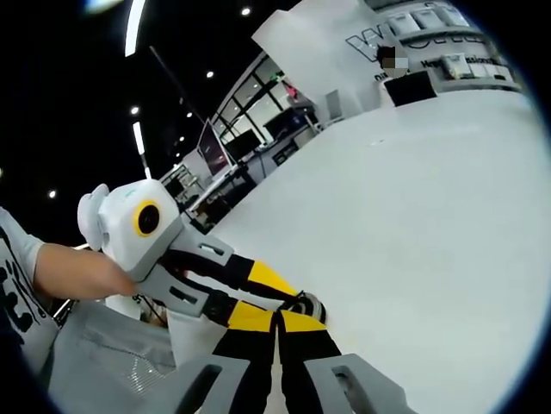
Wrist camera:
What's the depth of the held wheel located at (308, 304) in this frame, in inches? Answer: 5.3 inches from the camera.
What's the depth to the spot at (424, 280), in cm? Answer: Around 10.3 centimetres.
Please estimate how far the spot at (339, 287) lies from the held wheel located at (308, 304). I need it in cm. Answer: The distance is about 3.8 centimetres.
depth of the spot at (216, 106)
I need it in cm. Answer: Its depth is about 335.0 centimetres.
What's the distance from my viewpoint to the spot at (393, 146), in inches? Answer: 12.1 inches or so.
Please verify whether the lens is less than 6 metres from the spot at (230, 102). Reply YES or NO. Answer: YES
